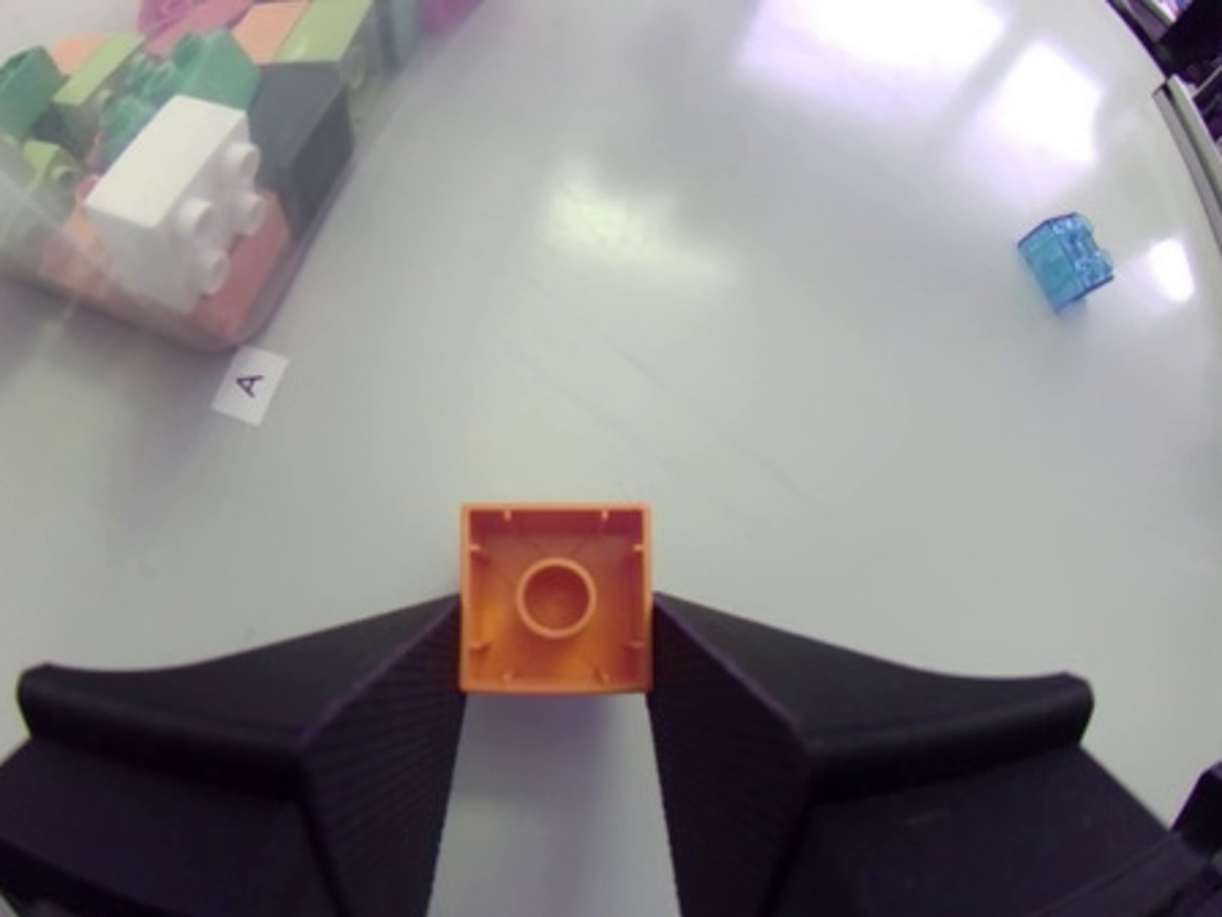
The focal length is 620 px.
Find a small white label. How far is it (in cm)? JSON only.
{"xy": [249, 387], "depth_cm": 13.8}
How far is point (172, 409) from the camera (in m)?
0.134
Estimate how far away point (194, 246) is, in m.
0.099
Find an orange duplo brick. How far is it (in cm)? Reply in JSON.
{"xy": [556, 599], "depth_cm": 10.8}
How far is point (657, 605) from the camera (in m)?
0.097
